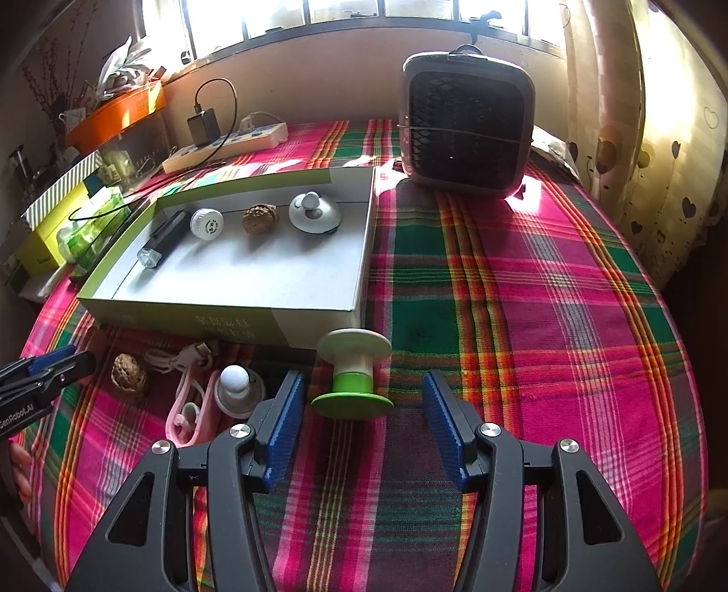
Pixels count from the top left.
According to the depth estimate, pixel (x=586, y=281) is 6.4 inches from the camera.
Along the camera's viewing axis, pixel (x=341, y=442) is 4.5 inches out.
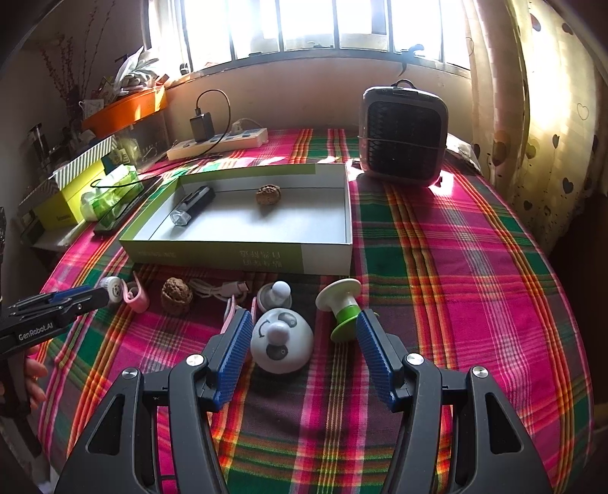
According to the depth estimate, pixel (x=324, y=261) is 7.0 inches from the camera.
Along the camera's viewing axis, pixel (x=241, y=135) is 17.9 inches out.
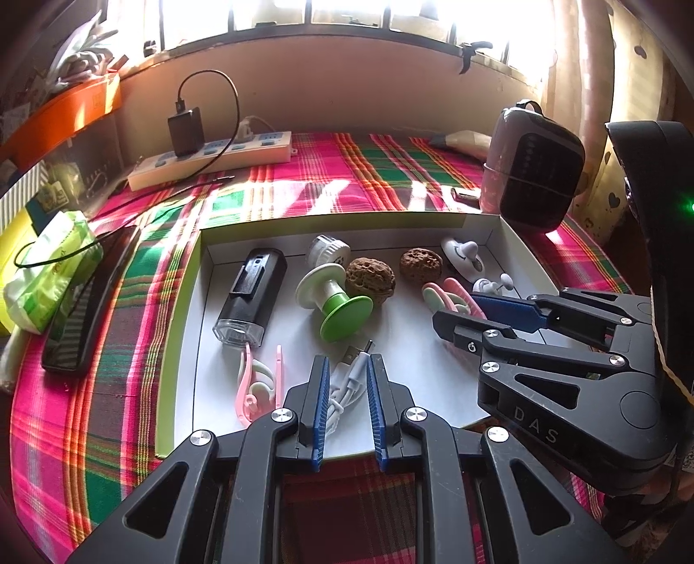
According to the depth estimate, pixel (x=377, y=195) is 10.5 inches from the camera.
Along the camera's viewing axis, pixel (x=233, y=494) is 1.8 inches out.
